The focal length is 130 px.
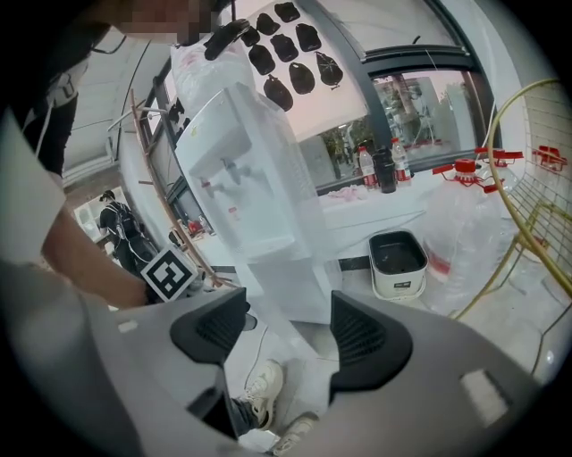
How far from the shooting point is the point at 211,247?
113.4cm

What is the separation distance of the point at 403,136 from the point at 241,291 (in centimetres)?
105.5

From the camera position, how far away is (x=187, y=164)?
32.5 cm

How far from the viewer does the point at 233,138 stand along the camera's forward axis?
26.1 cm

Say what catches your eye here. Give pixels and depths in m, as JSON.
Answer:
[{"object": "small white bin", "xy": [398, 262], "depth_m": 0.447}]

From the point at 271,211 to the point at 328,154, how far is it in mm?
737

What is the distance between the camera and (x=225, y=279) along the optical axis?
1133 mm

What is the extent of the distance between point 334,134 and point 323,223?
635 mm

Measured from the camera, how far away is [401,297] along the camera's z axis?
377 millimetres

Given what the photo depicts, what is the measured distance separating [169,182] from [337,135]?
204.1cm

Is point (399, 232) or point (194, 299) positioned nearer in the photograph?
point (194, 299)

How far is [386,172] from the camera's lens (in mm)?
488

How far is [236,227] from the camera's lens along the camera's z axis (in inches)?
16.37

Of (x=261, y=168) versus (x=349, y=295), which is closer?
(x=349, y=295)

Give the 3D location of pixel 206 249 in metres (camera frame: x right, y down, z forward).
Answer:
(-0.802, 0.241, 1.186)

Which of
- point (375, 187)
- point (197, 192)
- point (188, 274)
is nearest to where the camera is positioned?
point (188, 274)

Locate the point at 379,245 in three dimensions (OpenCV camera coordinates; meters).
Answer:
(0.418, 0.099, 0.561)

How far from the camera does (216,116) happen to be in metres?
0.233
